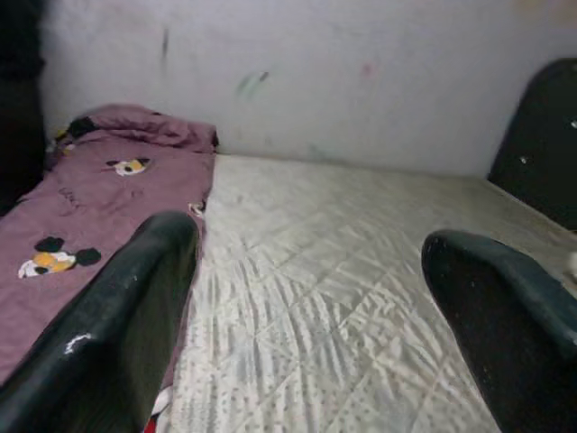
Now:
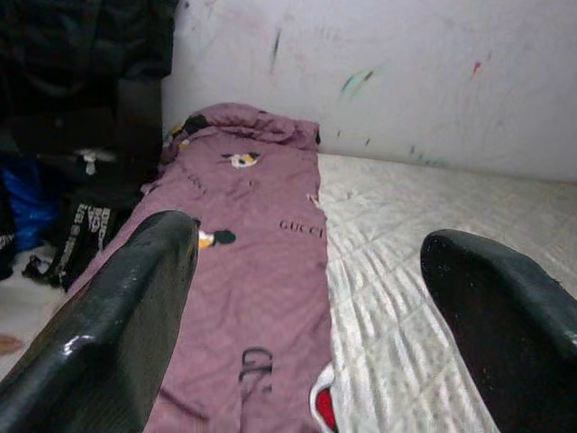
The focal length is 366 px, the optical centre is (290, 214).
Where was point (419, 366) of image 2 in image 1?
[263, 378]
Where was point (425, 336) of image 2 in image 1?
[277, 345]
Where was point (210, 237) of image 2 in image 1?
[71, 259]
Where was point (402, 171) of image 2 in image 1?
[301, 171]
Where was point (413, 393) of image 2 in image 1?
[250, 408]
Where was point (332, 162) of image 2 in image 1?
[230, 164]
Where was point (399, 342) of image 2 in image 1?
[250, 355]
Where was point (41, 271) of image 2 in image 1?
out of view
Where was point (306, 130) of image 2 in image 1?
[200, 132]
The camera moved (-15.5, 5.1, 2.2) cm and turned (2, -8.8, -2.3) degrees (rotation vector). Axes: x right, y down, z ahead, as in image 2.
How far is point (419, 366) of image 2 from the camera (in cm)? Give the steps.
Match in image 1: (263, 378)
Lens distortion: small
With the camera's turn undone = (263, 378) rotated by (-2, 8.8, 2.3) degrees = (312, 393)
Parallax in x = 312 - 419 = -107 px
Pixels from centre = 312 - 290 = 22 px
Depth = (focal length · move right - pixels from centre · move ahead) / parallax = (366 · (-15.5) - 22 · 2.2) / (-107) = (-5673 - 48.4) / (-107) = -5721.4 / (-107) = 53.5 cm
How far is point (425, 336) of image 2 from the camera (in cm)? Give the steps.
Match in image 1: (277, 345)
Lens distortion: small
With the camera's turn undone = (277, 345) rotated by (-2, 8.8, 2.3) degrees = (328, 361)
Parallax in x = 328 - 425 = -97 px
Pixels from centre = 328 - 290 = 38 px
Depth = (focal length · move right - pixels from centre · move ahead) / parallax = (366 · (-15.5) - 38 · 2.2) / (-97) = (-5673 - 83.6) / (-97) = -5756.6 / (-97) = 59.3 cm
